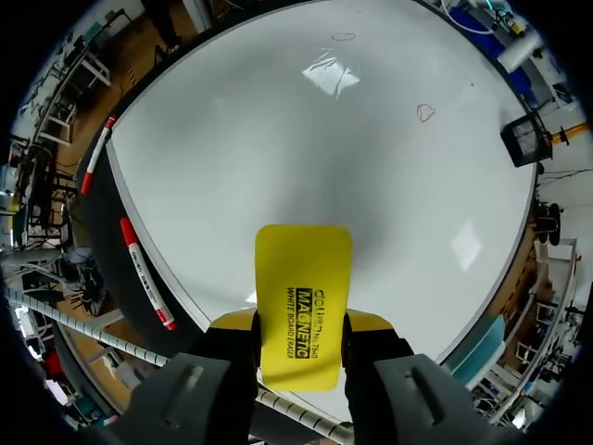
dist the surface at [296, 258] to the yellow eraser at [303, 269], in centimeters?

0.6 cm

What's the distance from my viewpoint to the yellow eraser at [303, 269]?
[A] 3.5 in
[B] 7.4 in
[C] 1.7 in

A

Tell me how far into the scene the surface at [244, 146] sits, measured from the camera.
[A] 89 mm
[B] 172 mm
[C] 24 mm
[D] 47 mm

B

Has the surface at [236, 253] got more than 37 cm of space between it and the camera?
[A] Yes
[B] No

B

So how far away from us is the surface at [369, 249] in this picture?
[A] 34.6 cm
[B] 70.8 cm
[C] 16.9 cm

C

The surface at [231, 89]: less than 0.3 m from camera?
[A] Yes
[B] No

A

